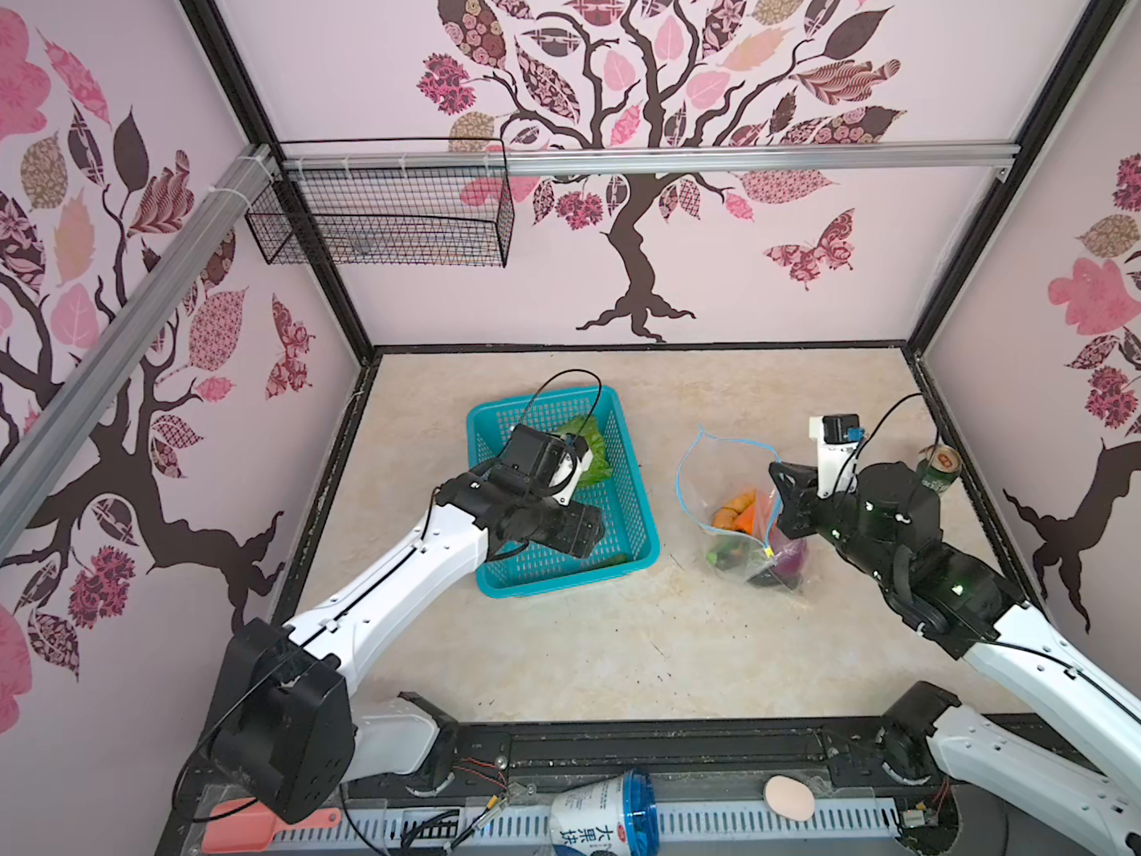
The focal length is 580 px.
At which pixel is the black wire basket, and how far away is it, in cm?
(367, 201), 96.5 cm
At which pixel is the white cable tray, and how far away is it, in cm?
(856, 813), 72.4 cm
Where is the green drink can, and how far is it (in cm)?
(941, 465), 92.1 cm
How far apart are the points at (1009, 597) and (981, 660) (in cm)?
6.2
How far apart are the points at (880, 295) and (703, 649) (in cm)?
79.4
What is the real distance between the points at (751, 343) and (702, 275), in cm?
20.4
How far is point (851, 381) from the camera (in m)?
1.192
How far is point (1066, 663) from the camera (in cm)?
47.3
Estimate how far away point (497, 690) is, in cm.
82.5
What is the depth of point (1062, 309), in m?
0.873
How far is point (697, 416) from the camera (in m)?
1.131
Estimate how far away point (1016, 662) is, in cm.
47.8
